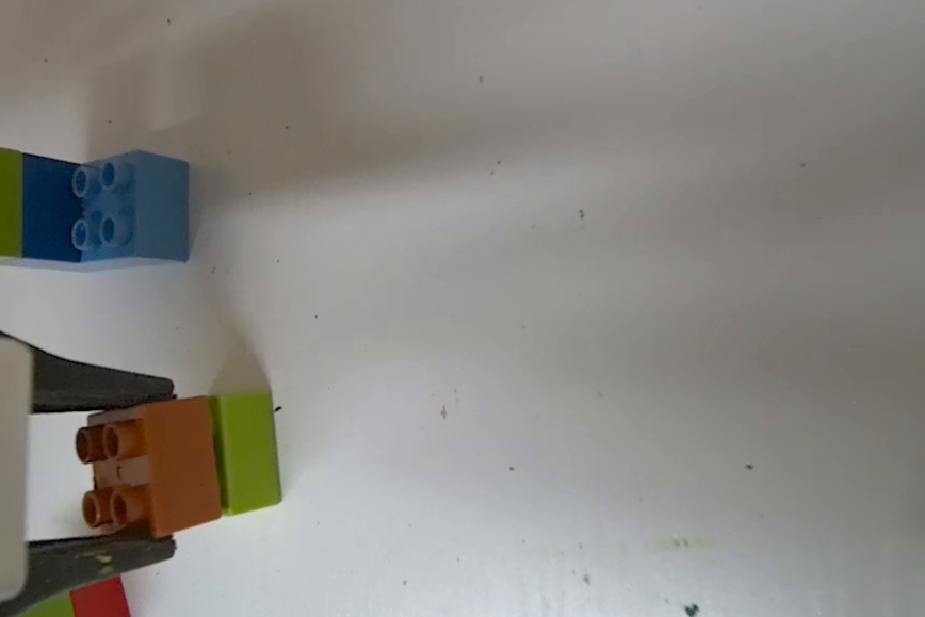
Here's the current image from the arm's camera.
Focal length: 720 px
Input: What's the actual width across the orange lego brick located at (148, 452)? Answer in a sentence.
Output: Edge to edge, the orange lego brick located at (148, 452) spans 3.3 cm.
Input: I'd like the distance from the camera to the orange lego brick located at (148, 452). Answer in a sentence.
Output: The orange lego brick located at (148, 452) lies at roughly 18.2 cm from the camera.
